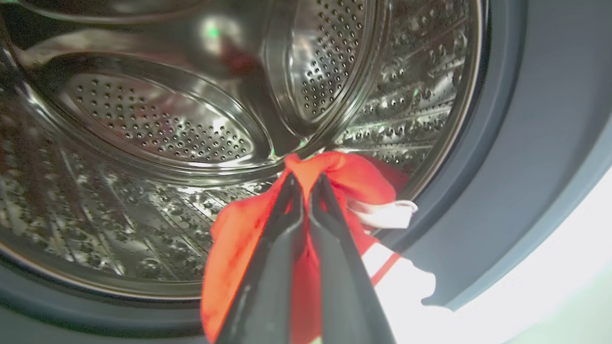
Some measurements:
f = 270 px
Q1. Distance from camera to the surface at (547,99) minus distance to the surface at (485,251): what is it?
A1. -4.7 cm

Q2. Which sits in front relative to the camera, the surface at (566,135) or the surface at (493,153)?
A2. the surface at (566,135)

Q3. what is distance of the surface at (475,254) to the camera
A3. 19.5 cm

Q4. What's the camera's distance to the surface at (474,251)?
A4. 19.5 cm

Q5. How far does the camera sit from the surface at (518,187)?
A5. 17.1 cm

